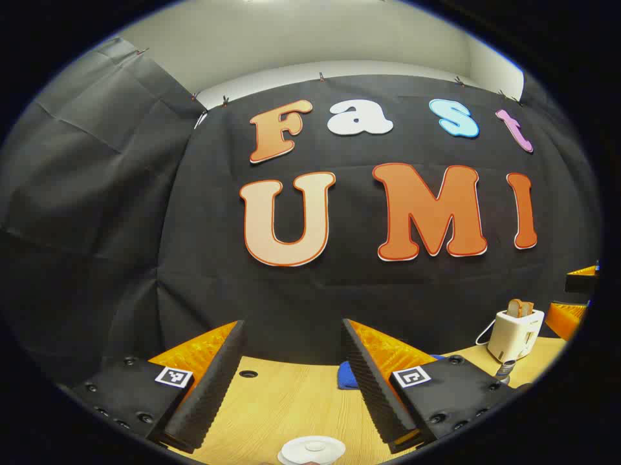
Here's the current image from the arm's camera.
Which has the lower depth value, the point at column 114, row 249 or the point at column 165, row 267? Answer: point at column 114, row 249
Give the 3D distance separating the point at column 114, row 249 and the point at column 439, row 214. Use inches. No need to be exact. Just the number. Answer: 39
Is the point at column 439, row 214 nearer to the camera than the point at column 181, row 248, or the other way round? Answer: point at column 439, row 214
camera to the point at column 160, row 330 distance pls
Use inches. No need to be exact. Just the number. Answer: 21
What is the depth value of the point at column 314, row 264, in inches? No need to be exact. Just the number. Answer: 24
